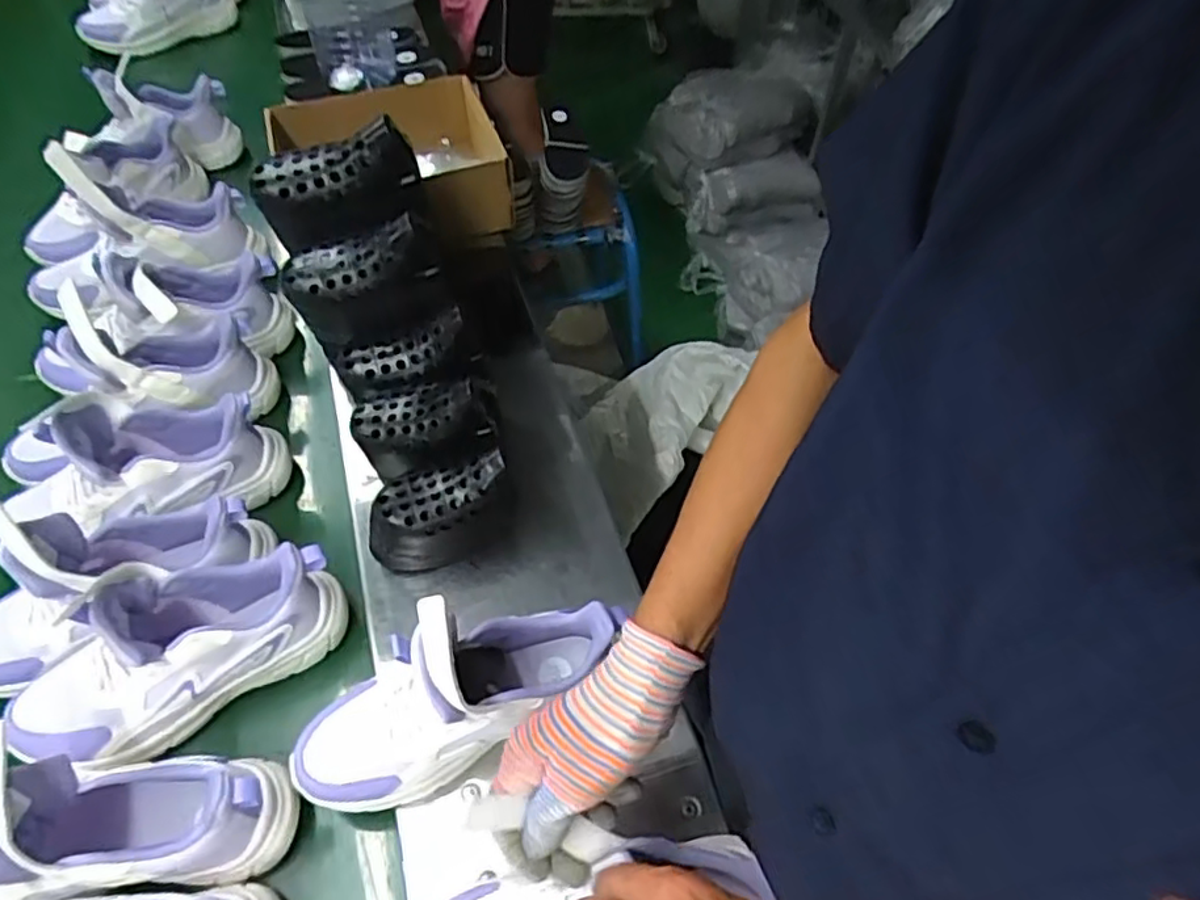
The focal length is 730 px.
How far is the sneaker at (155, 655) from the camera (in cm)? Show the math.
Edges: (6, 741), (324, 558)
Actual span across the view ≈ 29.0 cm
Span in pixels = sqrt((324 - 6)^2 + (741 - 558)^2) = 367 px
Depth = focal length * actual span / span in pixels = 730 * 29.0 / 367 = 57.7 cm
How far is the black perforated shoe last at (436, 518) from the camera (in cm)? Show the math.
Edges: (369, 541), (505, 494)
Actual span across the view ≈ 12.6 cm
Span in pixels = sqrt((505 - 369)^2 + (541 - 494)^2) = 144 px
Depth = focal length * actual span / span in pixels = 730 * 12.6 / 144 = 63.9 cm
